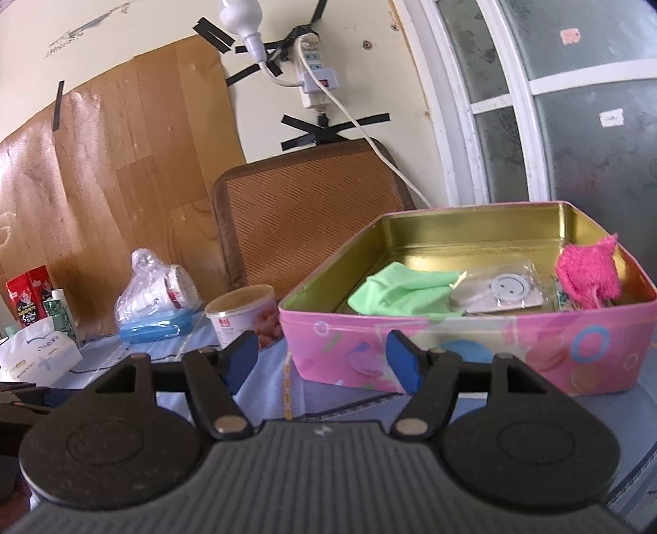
Estimate the true distance between point column 330, row 241 and point column 375, row 355. I need it in mm. A rough figure will do.

359 mm

Depth-wise, which is further back, point column 375, row 355 or point column 262, row 280?

point column 262, row 280

how far away is point column 228, row 146 from the camera in this shot
I need it in mm. A rough figure will do.

528 mm

If I'm looking through this camera, how far away is point column 241, row 146? I need it in mm. A rough figure will do.

536 mm

Along the viewing direction, how far away is point column 557, row 265? I need it in mm. A rough figure will do.

205 mm

Can you tell if point column 447, row 369 is closer to the camera than point column 330, row 241?

yes

Estimate the true distance between point column 228, row 146 and point column 241, row 146. I need it in mm. A rough figure will do.

25 mm

Say how far point column 557, row 265 is from point column 262, row 280. I need it in mm. A rough figure will do.

457 mm

